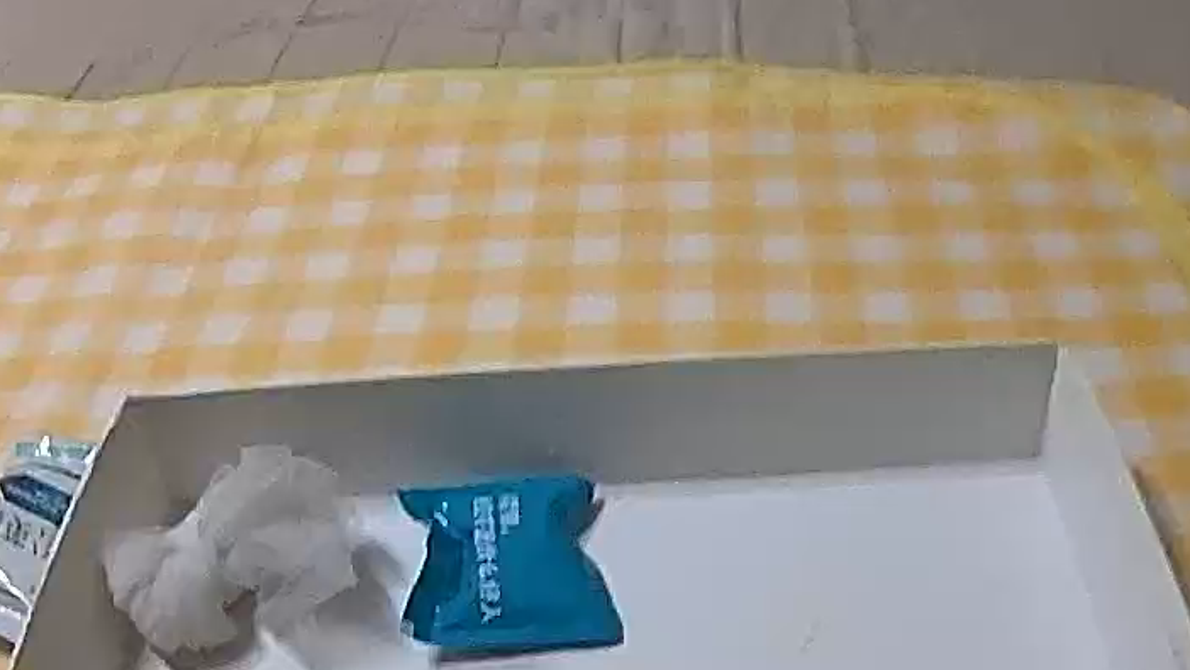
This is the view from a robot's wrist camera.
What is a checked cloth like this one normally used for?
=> It is normally used to cover and protect a surface such as a table.
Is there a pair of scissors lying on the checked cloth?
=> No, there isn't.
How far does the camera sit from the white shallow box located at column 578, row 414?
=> approximately 406 mm
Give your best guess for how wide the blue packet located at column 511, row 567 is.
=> approximately 55 mm
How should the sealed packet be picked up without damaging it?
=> Grip it gently by its edges so the wrapper doesn't tear and the contents aren't crushed.
